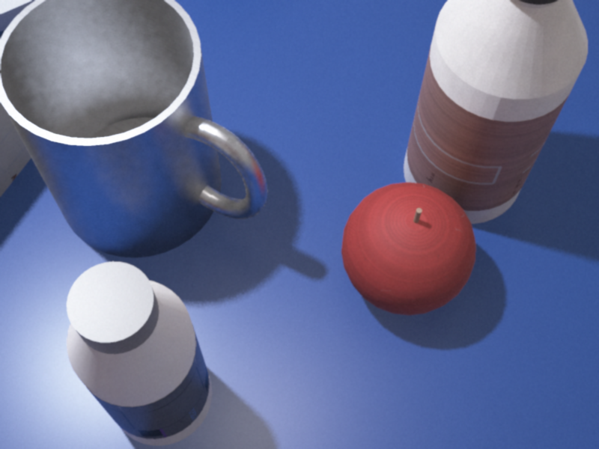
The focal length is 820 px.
From the viewpoint of this photo, the bottle at 138,353 is 0.297 metres away.
From the viewpoint of this photo, the mug at 114,93 is 0.439 metres away.
From the viewpoint of this photo, pixel 489,188 is 0.405 metres away.
From the viewpoint of this photo, pixel 78,304 is 0.286 metres away.
From the viewpoint of this photo, pixel 593,363 is 0.405 metres away.
From the viewpoint of this photo, pixel 391,120 is 0.468 metres away.
From the lens, pixel 147,108 is about 0.455 metres away.
